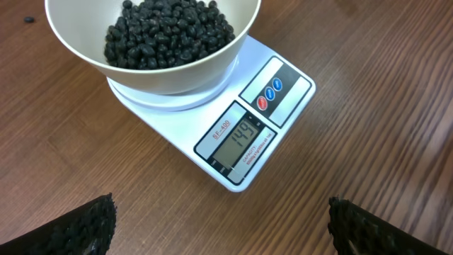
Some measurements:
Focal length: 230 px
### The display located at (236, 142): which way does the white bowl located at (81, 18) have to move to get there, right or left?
Right.

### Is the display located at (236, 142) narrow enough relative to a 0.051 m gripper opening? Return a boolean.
True

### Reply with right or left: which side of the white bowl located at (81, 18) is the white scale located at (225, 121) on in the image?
Right.

